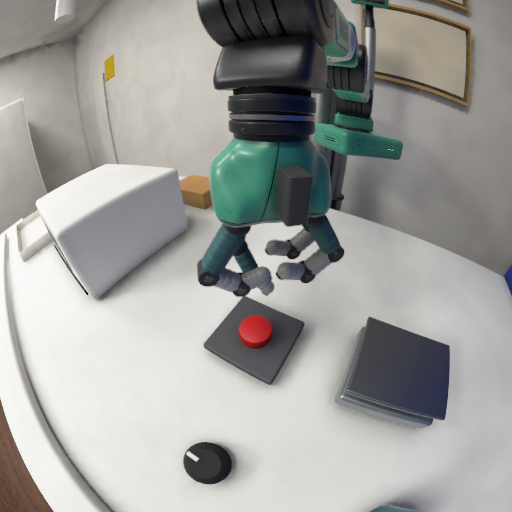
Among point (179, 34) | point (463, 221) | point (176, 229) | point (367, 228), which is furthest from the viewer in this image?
point (179, 34)

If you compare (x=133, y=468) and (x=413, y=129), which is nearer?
(x=133, y=468)

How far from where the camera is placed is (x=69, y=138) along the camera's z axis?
2301mm

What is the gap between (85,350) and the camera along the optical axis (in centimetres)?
29.1

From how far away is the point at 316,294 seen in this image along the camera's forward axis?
408 millimetres

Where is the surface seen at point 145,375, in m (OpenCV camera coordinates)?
(-0.172, 0.186, 0.276)

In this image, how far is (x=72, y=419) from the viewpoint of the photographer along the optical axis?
7.39 inches

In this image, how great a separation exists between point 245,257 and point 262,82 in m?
0.15

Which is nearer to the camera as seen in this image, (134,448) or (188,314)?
(134,448)

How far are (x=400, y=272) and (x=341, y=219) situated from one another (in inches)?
9.97

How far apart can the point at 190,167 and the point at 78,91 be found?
302.6 cm

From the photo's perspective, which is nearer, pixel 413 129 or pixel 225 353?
pixel 225 353

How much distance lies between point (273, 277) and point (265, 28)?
0.41 meters

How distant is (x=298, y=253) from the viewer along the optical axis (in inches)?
9.13

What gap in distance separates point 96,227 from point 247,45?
15.67 inches

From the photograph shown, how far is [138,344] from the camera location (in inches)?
12.49

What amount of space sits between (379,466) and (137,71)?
278.1 centimetres

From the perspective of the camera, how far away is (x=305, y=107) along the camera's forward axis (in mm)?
105

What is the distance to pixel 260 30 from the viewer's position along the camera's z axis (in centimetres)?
7.8

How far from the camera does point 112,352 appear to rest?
0.30m

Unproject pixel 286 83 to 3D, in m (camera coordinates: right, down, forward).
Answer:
(0.016, -0.090, 0.088)

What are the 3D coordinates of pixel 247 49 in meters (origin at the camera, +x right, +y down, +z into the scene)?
(-0.005, -0.124, 0.089)

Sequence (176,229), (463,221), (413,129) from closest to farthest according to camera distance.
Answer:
(176,229) → (413,129) → (463,221)
